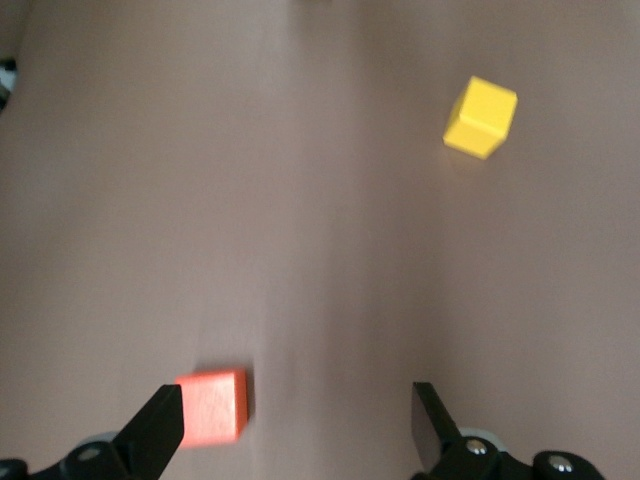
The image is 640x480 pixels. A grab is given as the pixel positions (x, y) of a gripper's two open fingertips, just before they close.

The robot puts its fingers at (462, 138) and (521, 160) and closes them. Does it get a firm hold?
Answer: No

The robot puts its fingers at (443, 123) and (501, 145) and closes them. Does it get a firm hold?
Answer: Yes

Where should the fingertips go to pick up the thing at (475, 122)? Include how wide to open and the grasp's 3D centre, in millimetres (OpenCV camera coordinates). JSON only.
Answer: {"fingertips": [[434, 112], [515, 127]], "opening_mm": 84, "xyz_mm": [154, -126, 389]}

